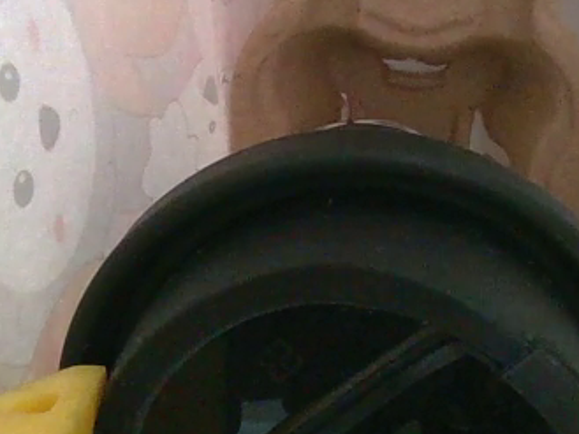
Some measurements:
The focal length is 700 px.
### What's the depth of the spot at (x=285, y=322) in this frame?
It's 8.2 cm away.

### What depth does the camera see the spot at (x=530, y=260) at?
I'd say 8.9 cm.

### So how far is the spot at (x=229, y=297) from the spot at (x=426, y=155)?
Straight line: 3.0 cm.

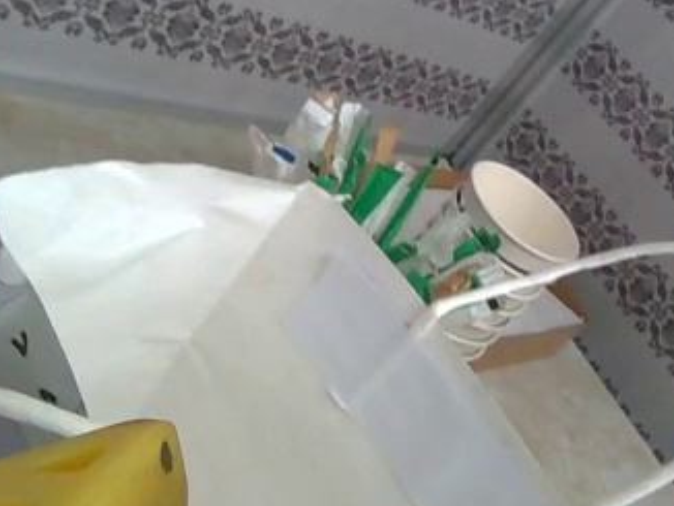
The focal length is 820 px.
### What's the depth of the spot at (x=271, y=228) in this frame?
It's 29.0 cm away.

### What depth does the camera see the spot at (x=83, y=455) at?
I'd say 8.8 cm.

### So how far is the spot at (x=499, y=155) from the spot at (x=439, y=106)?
Straight line: 11.5 cm.

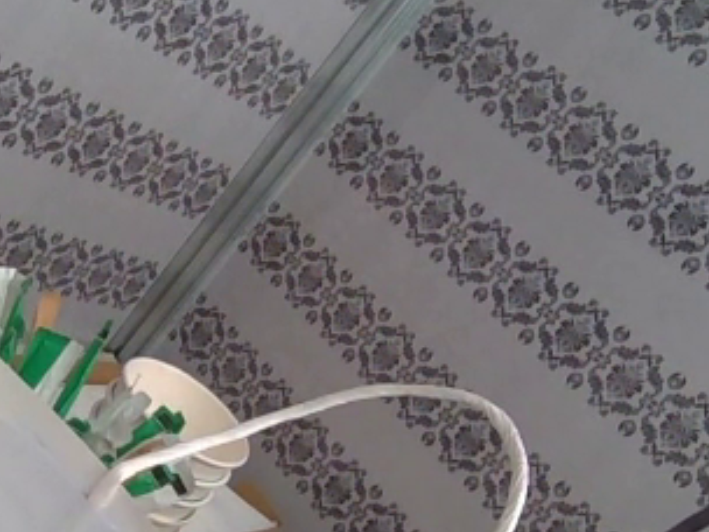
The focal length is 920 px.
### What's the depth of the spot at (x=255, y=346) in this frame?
It's 99.5 cm away.

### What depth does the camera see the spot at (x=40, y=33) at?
I'd say 71.4 cm.

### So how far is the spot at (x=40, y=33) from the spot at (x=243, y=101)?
Straight line: 26.2 cm.

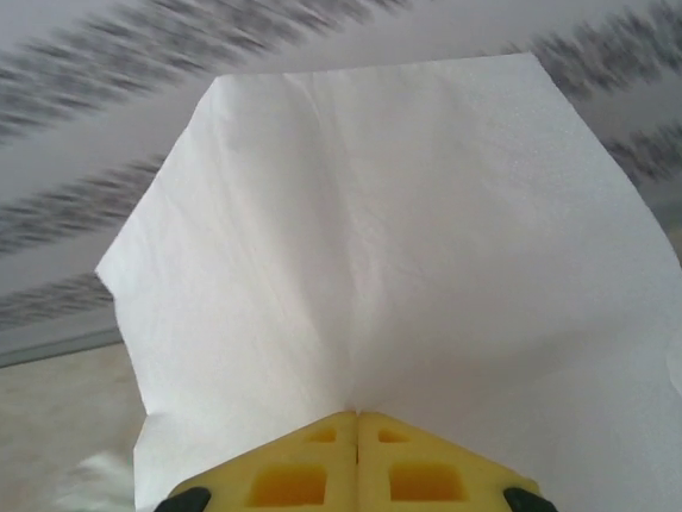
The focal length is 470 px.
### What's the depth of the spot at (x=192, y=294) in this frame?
It's 12.6 cm away.

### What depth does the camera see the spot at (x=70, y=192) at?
I'd say 52.9 cm.

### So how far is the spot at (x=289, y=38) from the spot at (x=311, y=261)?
Straight line: 34.5 cm.

